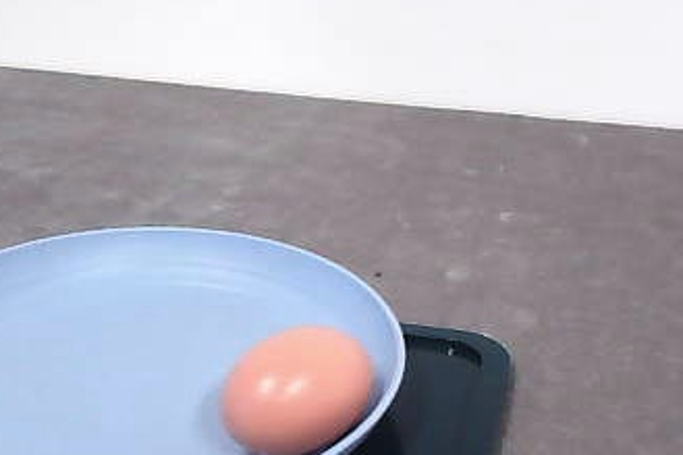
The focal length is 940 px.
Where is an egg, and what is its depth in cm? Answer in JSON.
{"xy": [299, 389], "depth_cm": 31.9}
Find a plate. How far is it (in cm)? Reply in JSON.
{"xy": [38, 389], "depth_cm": 36.5}
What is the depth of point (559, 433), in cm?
36.8
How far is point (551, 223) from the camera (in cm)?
54.3
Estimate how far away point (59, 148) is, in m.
0.62
